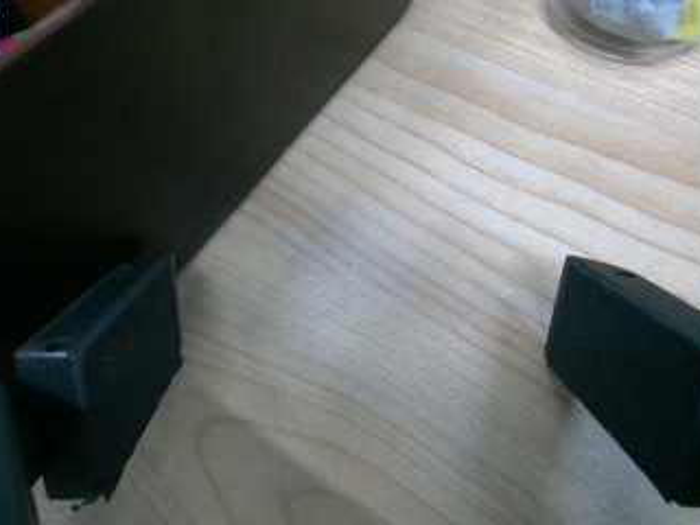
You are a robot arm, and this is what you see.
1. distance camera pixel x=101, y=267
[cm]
7.4 centimeters
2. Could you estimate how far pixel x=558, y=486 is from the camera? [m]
0.092 meters
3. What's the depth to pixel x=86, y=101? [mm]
61 millimeters
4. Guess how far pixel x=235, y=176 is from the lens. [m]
0.108 meters
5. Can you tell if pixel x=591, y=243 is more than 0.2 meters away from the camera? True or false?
false
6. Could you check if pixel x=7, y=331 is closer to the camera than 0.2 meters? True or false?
true
